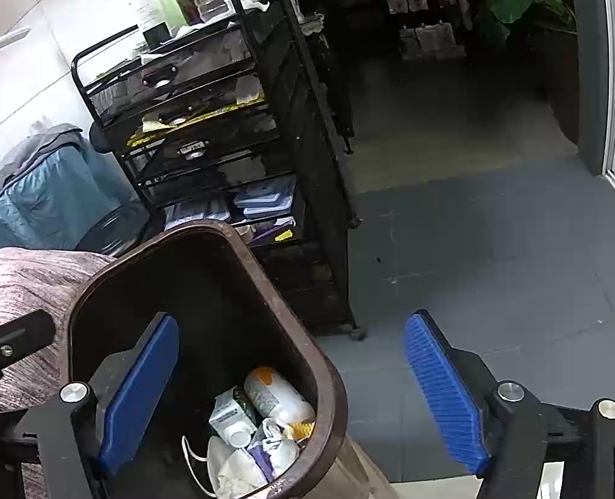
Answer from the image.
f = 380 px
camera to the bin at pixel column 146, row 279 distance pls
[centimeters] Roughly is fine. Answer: 40
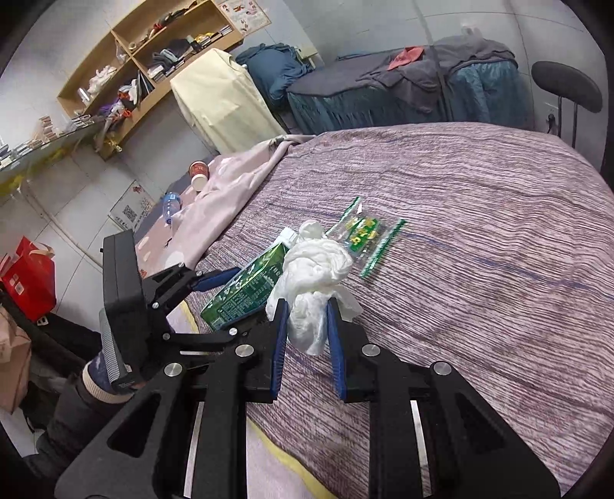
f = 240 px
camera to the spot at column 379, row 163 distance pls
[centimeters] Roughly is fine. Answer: 32
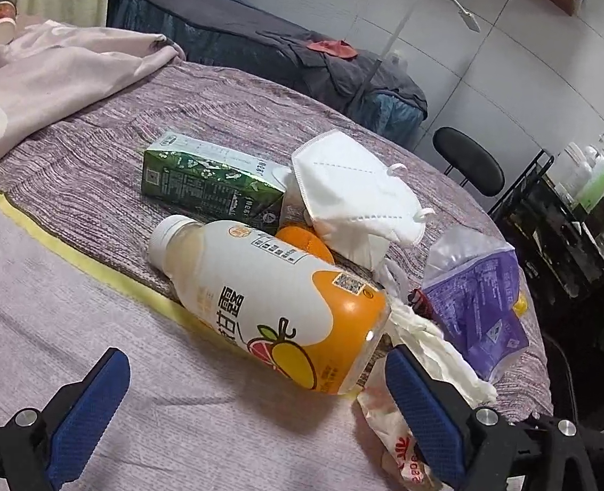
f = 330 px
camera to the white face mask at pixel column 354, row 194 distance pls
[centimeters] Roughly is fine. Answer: 24
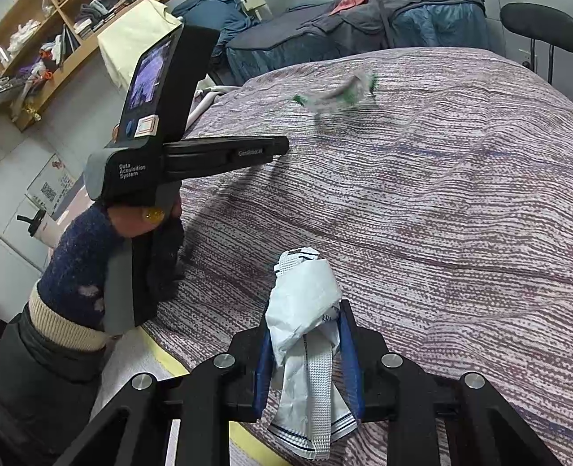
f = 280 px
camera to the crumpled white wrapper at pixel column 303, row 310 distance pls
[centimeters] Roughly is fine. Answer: 10
